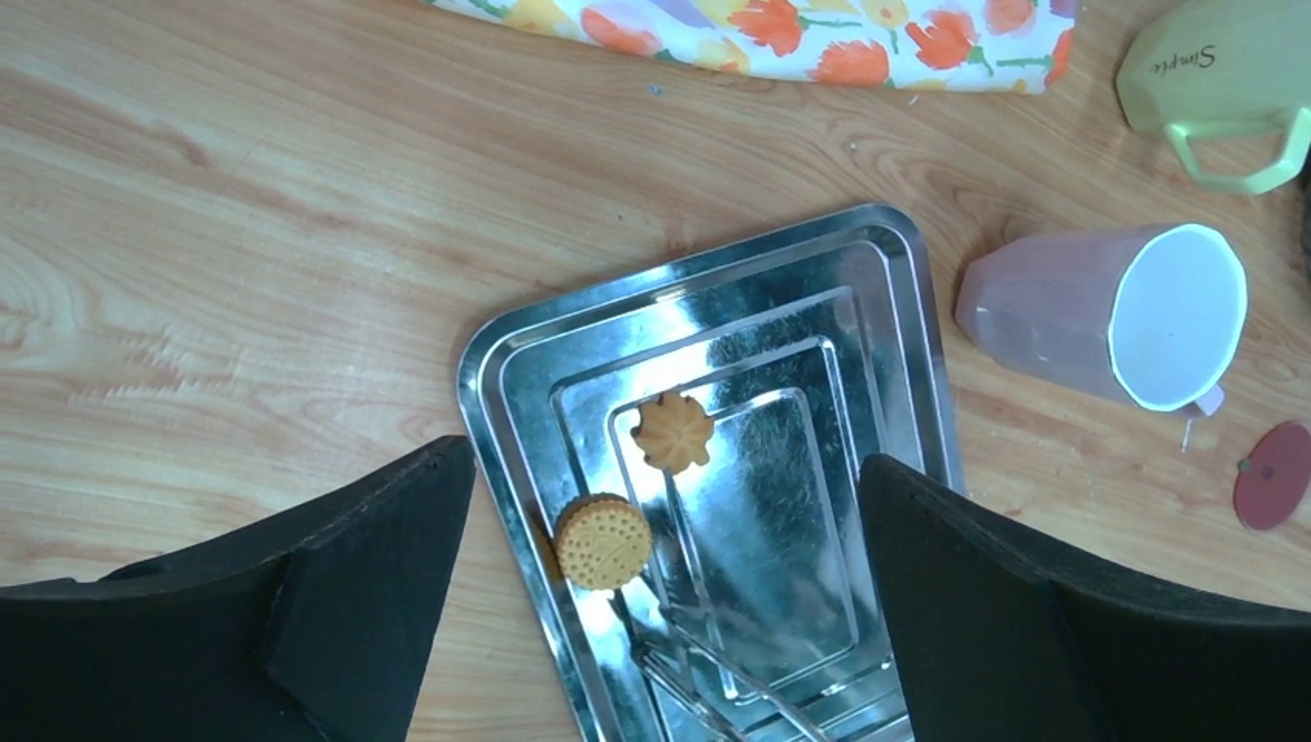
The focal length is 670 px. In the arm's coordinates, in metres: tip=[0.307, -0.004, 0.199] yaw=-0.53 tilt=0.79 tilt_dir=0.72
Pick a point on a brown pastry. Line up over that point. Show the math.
Brown pastry: pixel (676, 428)
Going straight down, the gripper lands at: (553, 367)
Error right in the image ≈ 0.063 m
Error up in the image ≈ -0.032 m
Image right, in the arm's axes = (cos(yaw), sin(yaw)) = (cos(-0.53), sin(-0.53)) = (0.863, -0.506)
Image up, in the arm's axes = (-sin(yaw), cos(yaw)) = (0.506, 0.863)
Move = error right * image right + error up * image up = 0.063 * (0.863, -0.506) + (-0.032) * (0.506, 0.863) = (0.038, -0.059) m
New position = tip + move = (0.307, -0.004) + (0.038, -0.059) = (0.345, -0.063) m
Length of the move = sqrt(0.038^2 + (-0.059)^2) = 0.070 m
Lined up before the move (within 0.02 m)? 0.070 >= 0.02, so no
